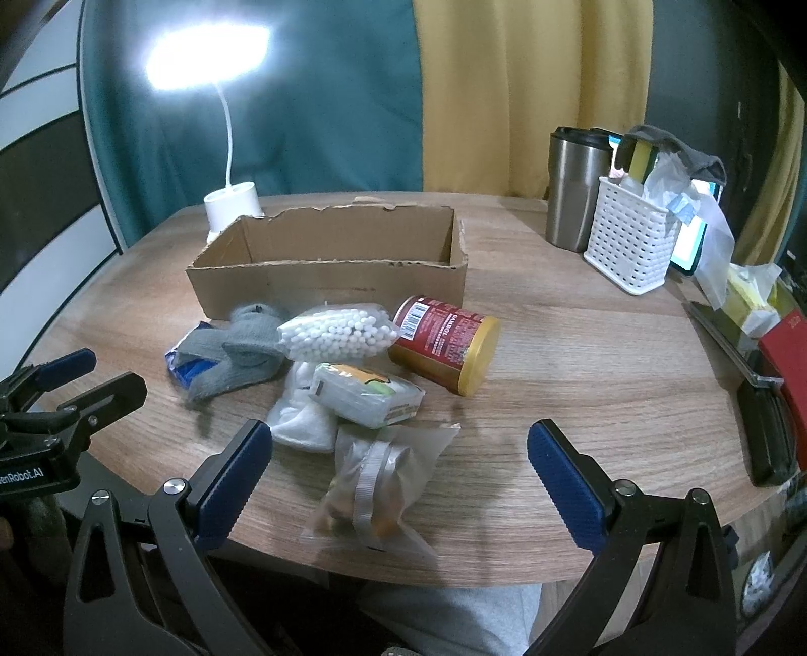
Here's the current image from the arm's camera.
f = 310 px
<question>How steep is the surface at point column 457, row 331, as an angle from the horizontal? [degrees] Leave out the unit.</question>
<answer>22</answer>
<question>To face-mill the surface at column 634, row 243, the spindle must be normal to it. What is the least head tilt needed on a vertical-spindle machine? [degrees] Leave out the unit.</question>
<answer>87</answer>
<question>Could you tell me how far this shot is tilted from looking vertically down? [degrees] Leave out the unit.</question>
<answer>47</answer>
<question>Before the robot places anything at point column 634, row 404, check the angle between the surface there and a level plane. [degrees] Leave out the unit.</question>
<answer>0</answer>
